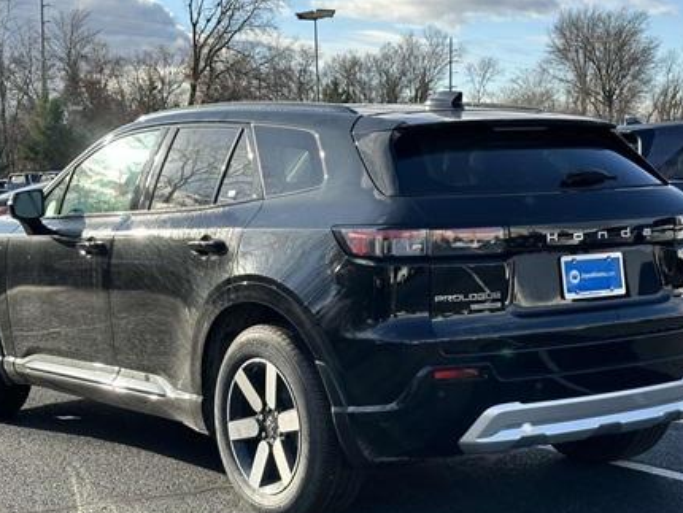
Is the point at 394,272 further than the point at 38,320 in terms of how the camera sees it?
No

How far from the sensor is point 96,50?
75552mm

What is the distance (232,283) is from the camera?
14.9 ft

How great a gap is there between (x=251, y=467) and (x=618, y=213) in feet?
6.01

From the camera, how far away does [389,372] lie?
3982mm

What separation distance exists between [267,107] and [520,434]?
6.36 ft

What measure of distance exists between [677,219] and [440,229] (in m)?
1.16

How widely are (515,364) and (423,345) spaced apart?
0.36 metres

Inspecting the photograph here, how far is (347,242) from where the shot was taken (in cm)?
412

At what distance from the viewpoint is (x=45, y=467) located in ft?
17.6

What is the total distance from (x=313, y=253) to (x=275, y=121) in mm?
866

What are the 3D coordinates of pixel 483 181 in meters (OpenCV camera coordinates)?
(0.56, -0.29, 4.33)

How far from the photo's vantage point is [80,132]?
62.7 meters

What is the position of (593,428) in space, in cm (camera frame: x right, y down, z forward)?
(96, 65, 419)

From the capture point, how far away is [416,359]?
394 cm

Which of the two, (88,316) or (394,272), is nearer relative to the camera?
(394,272)

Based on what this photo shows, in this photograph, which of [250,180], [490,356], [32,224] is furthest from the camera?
[32,224]

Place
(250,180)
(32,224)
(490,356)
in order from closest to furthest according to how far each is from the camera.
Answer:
(490,356) < (250,180) < (32,224)

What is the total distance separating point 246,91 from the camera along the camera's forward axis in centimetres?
6707

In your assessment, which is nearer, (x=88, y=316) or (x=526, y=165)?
(x=526, y=165)

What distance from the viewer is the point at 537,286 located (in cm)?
415

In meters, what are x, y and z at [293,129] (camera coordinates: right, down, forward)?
(-0.21, -0.54, 4.73)

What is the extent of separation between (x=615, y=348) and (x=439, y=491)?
1.21 meters
